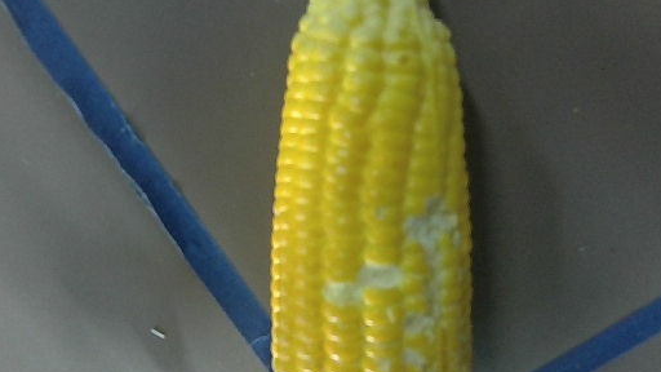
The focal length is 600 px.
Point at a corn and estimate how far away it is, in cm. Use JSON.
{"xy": [373, 349], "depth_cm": 12.9}
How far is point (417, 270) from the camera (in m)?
0.129
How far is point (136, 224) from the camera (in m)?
0.170
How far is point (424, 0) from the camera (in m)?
0.132
